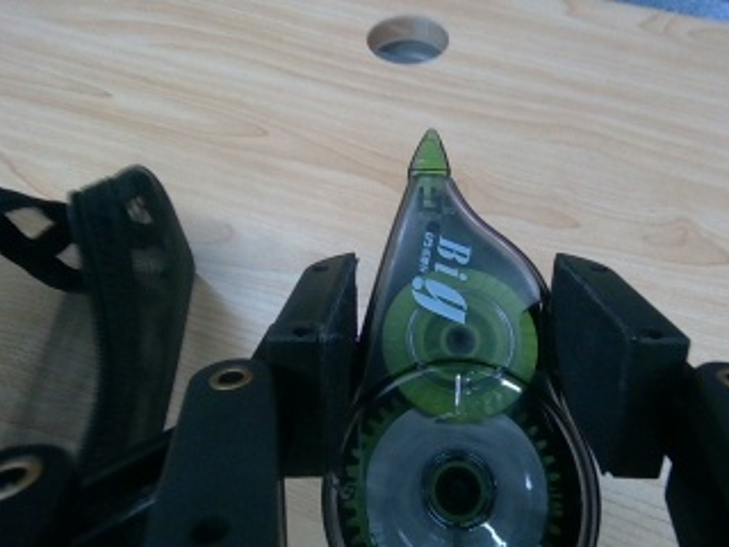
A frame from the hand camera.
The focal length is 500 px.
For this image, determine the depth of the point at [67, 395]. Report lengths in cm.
The camera is 19.5 centimetres from the point at [67, 395].
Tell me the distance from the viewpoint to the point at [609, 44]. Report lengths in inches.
11.3 inches or so.
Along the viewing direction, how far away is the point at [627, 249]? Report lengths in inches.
8.3 inches or so.
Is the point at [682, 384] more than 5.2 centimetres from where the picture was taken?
Yes.
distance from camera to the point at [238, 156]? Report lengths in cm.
25.6 centimetres from the camera.
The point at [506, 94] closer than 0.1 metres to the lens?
No.
